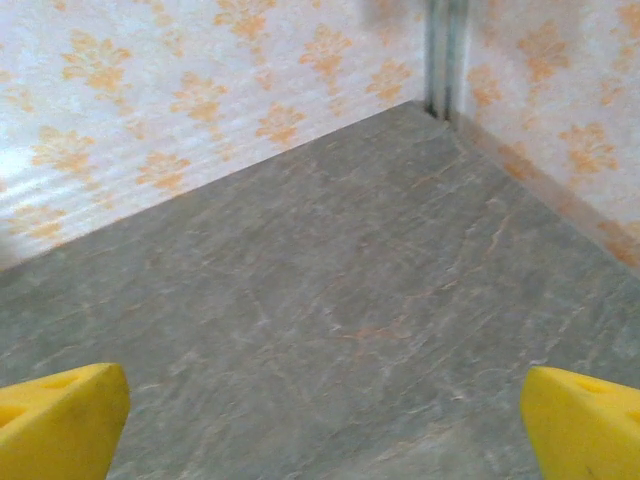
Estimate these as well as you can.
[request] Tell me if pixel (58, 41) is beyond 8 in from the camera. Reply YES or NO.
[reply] YES
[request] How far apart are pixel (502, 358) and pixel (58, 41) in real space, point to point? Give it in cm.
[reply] 43.4 cm
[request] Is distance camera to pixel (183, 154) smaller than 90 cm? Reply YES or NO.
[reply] YES
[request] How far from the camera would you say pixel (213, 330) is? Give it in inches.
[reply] 13.0 in
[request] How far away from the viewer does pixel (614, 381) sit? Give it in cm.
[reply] 25.1 cm
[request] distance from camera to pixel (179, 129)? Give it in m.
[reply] 0.413 m
